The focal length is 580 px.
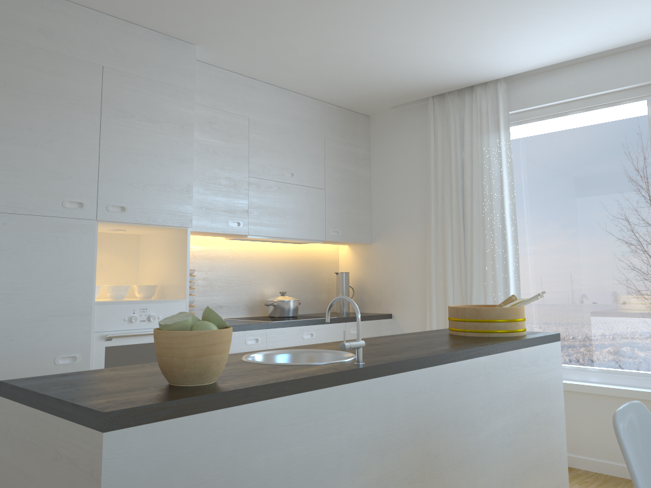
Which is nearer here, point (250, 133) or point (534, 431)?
point (534, 431)

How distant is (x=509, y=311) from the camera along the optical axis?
279 centimetres

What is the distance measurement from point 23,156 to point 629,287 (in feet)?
11.9

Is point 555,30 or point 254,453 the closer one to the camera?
point 254,453

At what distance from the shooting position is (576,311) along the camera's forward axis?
13.1ft

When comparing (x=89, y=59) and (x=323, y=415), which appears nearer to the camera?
(x=323, y=415)

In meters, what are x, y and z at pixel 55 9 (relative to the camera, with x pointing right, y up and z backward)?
(-1.40, 1.22, -2.94)

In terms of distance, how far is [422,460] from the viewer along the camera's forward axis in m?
2.00

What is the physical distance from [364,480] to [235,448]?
527 mm

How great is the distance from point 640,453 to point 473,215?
297 centimetres

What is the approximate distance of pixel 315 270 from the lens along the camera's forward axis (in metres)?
5.11

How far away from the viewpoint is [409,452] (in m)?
1.95

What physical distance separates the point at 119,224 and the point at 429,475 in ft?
6.87

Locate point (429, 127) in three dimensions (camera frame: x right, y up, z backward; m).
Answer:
(0.84, 0.94, -4.66)

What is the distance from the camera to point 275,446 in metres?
1.53

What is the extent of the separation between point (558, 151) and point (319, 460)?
10.6 ft

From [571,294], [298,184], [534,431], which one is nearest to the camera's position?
[534,431]

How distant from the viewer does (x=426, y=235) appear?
4.72 m

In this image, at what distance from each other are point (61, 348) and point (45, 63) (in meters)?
1.44

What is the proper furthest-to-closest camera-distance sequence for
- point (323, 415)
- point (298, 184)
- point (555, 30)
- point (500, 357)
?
point (298, 184), point (555, 30), point (500, 357), point (323, 415)

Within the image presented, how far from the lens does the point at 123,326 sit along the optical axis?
125 inches

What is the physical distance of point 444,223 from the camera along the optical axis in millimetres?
4520

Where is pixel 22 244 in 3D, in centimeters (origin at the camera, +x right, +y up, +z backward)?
(-146, 0, -279)
